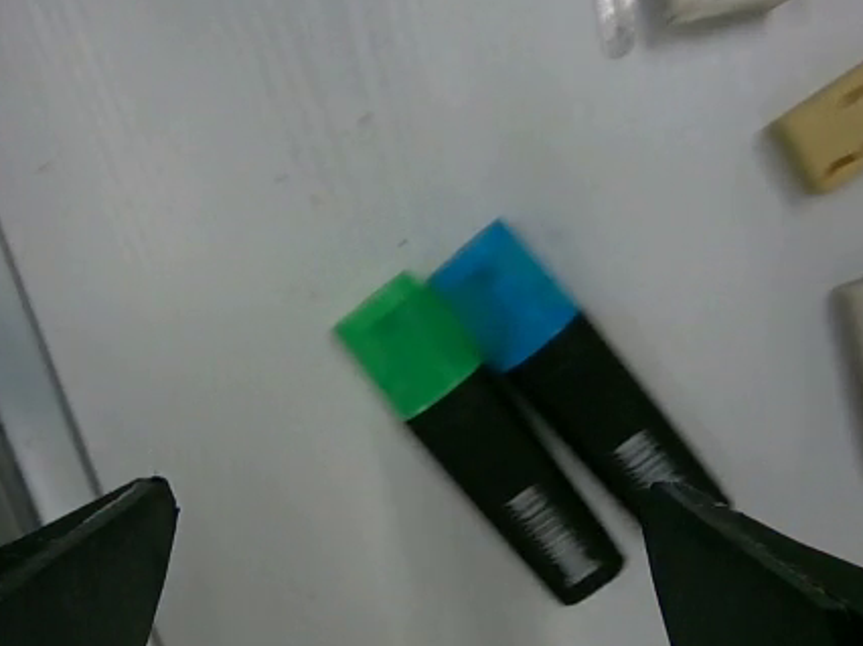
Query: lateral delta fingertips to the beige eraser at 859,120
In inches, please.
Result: right by 4.4 in
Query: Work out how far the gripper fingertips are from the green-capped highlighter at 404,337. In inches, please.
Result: 2.7 in
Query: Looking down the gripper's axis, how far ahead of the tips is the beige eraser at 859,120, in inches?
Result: 3.8 in
